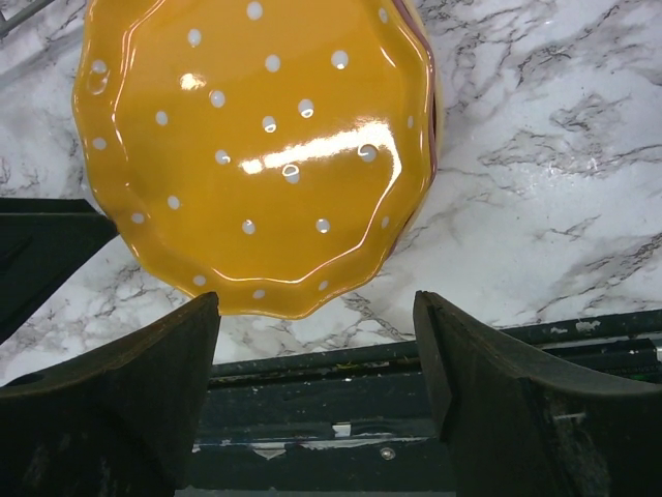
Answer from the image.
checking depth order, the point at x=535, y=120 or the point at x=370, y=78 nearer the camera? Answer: point at x=370, y=78
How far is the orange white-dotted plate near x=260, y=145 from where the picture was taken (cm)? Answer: 21.2
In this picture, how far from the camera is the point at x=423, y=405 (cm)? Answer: 31.3
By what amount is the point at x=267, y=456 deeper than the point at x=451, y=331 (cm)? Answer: 26.9
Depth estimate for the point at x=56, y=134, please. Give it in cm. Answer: 30.3
